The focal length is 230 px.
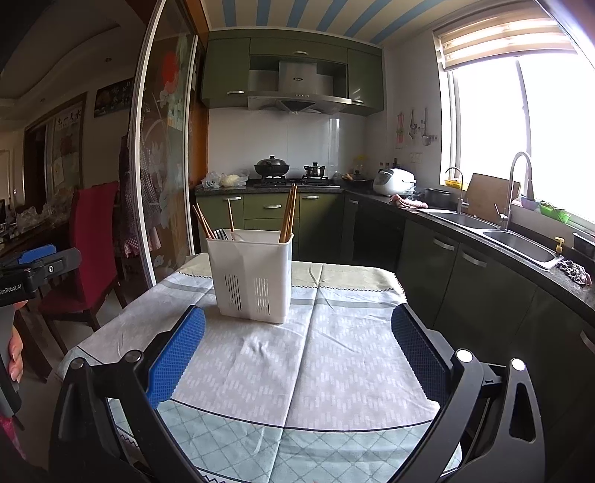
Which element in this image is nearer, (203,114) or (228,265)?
(228,265)

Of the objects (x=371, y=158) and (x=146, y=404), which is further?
(x=371, y=158)

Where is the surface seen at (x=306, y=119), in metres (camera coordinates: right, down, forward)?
(0.117, -1.328, 2.165)

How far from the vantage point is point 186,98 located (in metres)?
1.279

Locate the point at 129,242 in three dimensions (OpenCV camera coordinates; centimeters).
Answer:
(-104.8, -1.7, 118.1)

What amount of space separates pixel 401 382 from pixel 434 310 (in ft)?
2.668

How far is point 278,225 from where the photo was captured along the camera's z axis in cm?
194.3

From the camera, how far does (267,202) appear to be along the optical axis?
6.094 feet

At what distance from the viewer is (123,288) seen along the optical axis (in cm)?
165.6

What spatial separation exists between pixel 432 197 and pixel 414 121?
0.788m

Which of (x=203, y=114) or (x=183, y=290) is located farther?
(x=203, y=114)

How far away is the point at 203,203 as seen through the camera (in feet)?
5.752

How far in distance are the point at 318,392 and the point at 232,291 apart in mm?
223

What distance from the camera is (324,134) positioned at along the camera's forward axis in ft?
7.378

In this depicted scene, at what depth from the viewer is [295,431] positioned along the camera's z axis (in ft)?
0.663

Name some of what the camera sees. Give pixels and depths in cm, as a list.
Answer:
- pale patterned tablecloth (334, 371): 29.4 cm

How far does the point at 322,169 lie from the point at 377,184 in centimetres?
65.1

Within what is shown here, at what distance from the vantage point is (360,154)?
93.73 inches
